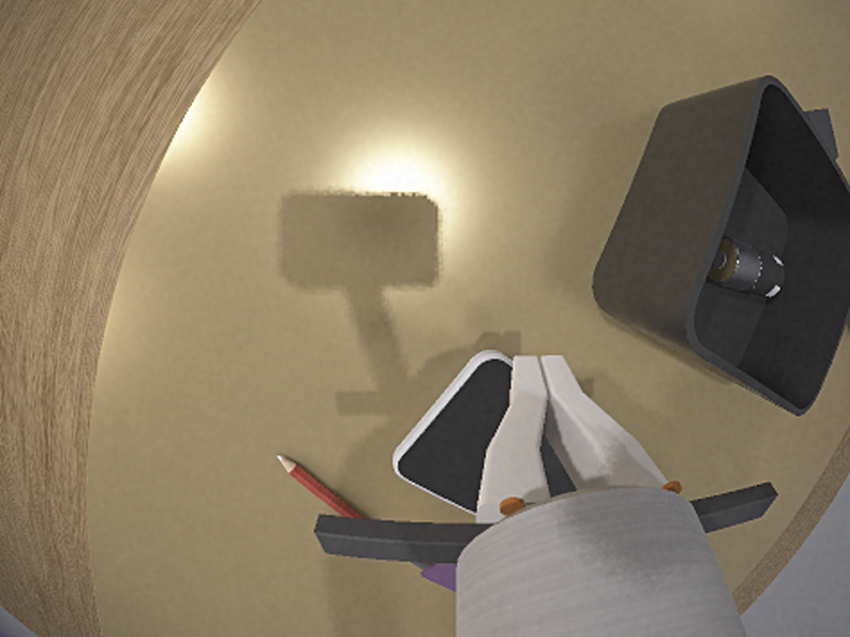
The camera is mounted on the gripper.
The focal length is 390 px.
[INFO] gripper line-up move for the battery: 0.120m right and 0.028m up
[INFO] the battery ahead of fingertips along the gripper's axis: 0.045m
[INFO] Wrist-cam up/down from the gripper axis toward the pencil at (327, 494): down
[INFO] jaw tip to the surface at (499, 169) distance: 0.088m
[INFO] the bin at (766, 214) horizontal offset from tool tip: 0.167m right
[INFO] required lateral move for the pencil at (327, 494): left
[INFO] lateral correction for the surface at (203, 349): 0.143m left
